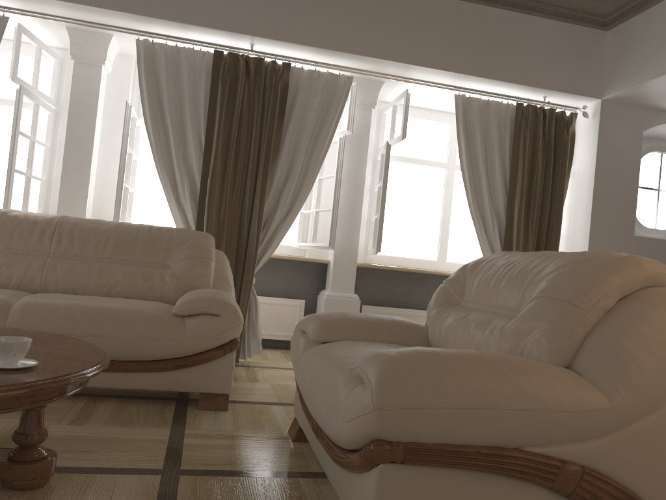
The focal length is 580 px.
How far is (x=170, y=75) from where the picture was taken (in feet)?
13.4

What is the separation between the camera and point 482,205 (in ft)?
15.2

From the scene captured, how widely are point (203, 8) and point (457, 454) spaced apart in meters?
3.55

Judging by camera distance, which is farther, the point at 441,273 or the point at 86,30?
the point at 441,273

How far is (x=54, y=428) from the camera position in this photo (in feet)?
7.59

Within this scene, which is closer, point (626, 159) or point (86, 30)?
point (86, 30)

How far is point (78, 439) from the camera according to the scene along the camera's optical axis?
7.28 feet

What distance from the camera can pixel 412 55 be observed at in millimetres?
4291

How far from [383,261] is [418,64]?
1793 millimetres

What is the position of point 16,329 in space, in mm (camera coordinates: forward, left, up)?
(2249, 1234, -308)

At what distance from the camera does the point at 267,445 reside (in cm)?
237

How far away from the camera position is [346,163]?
4730 millimetres

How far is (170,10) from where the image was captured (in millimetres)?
3918

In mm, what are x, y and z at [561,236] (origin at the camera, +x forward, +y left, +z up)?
(4970, -1970, 121)

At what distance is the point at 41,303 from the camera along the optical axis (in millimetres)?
2674

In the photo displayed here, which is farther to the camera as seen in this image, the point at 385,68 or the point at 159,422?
the point at 385,68

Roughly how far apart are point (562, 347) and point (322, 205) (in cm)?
355

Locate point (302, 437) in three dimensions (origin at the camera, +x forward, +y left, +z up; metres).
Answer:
(2.46, 0.13, -0.80)

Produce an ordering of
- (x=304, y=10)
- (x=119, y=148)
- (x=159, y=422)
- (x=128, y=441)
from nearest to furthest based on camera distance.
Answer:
(x=128, y=441) < (x=159, y=422) < (x=304, y=10) < (x=119, y=148)

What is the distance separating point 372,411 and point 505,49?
3.84 m

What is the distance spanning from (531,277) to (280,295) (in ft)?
10.7

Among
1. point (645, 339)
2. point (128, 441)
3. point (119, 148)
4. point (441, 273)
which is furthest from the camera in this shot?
point (441, 273)

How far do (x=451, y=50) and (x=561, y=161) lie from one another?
4.16 ft
